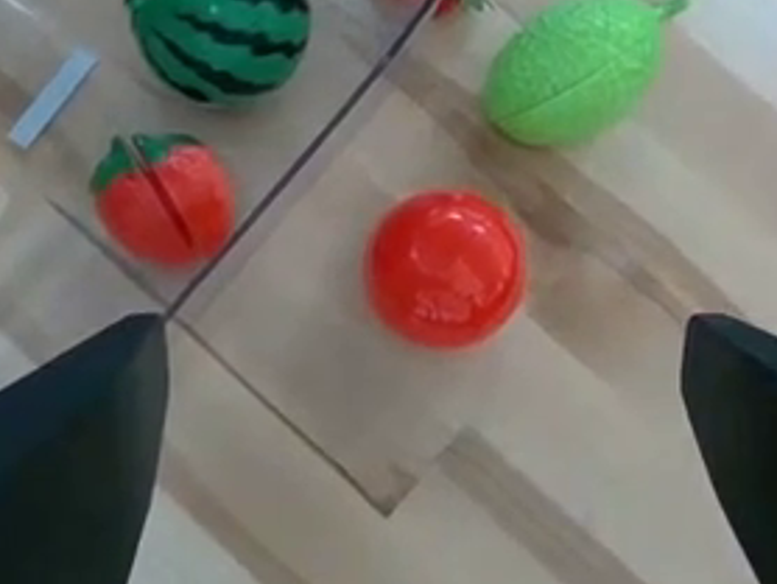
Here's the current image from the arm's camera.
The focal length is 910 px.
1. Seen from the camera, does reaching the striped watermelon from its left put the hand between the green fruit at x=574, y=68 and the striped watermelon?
no
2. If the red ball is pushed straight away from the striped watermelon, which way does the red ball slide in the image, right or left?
right
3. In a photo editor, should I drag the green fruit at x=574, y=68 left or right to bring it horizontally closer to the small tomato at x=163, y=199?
left
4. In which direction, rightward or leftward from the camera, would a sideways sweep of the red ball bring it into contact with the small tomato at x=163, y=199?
leftward
